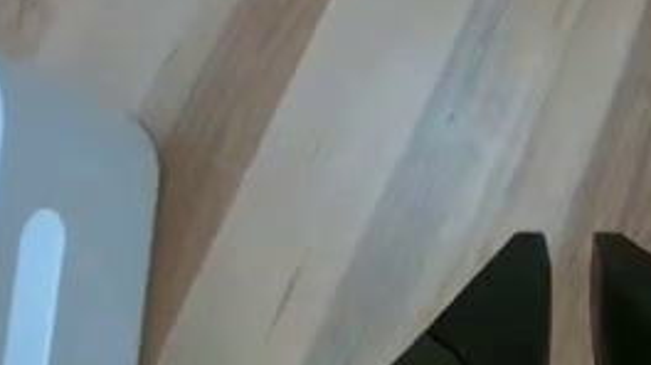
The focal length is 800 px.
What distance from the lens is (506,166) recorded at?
0.24 meters

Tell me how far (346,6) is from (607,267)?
0.18 metres

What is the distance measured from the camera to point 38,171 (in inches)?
8.41

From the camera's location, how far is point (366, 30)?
0.843 ft

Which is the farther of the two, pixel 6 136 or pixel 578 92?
pixel 578 92

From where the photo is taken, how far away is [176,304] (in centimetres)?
27.1

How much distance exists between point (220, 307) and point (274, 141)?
0.05 meters

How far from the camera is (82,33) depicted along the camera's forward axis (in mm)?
290

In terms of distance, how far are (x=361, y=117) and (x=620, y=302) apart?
0.18m

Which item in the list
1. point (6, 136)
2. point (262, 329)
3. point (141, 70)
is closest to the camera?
point (6, 136)

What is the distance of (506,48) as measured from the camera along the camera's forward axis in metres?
0.24

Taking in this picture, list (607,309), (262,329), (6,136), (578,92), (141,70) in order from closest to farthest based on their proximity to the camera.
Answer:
(607,309), (6,136), (578,92), (262,329), (141,70)

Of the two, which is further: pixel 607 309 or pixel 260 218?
pixel 260 218

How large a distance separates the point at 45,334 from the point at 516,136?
137 mm

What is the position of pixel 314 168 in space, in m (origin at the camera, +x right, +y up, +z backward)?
(-0.002, 0.005, -0.259)

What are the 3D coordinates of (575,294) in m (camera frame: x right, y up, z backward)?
(0.074, -0.033, -0.229)

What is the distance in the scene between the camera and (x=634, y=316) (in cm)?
7.8

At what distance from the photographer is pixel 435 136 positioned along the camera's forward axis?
24.7cm

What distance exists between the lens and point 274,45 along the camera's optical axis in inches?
10.51

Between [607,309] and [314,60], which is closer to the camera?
[607,309]

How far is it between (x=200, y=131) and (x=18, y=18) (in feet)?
0.26

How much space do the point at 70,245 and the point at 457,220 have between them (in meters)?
0.11

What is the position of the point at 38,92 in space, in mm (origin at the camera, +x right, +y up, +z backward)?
(-70, 23, -218)
